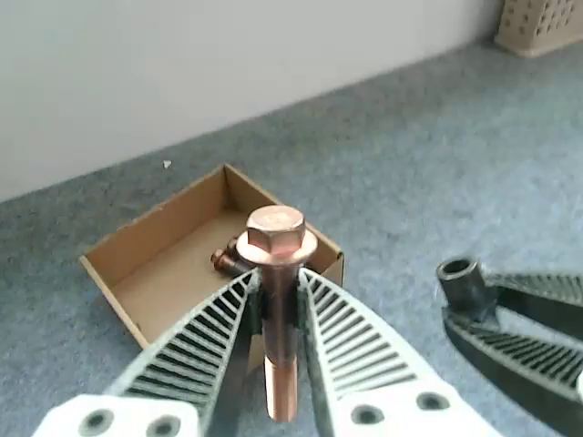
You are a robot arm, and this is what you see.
From the lens, the point at (455, 125) is about 19.4 inches away.
Subtracting the depth of the point at (406, 354) from that of the point at (436, 237) gives 11.5 inches.
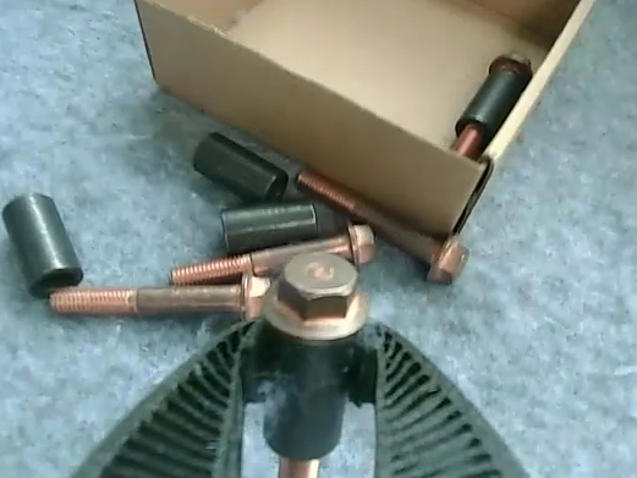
From the lens, the point at (235, 16) is about 10.5 inches away.
Subtracting the depth of the copper bolt near (316, 292) from that of the point at (114, 390) gives 3.1 inches.
